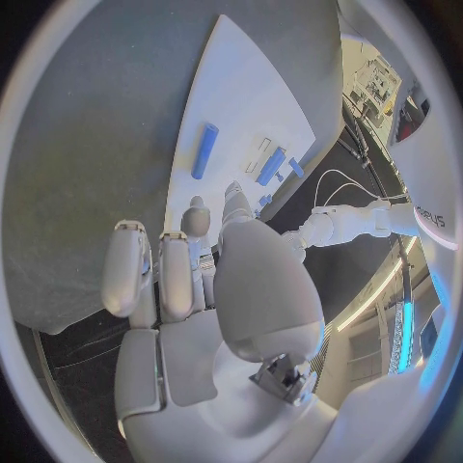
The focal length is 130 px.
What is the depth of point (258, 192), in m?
0.320
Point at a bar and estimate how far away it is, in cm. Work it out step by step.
Location: (204, 150)
Edge pixels: (197, 178), (212, 124)
Apparent span = sqrt((212 - 197)**2 + (178 - 124)**2) = 56 px
Actual span ~ 4.9 cm
Distance from the camera = focal length * actual span / apparent span = 130 * 4.9 / 56 = 11.4 cm
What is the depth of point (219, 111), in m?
0.106
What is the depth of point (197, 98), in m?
0.085
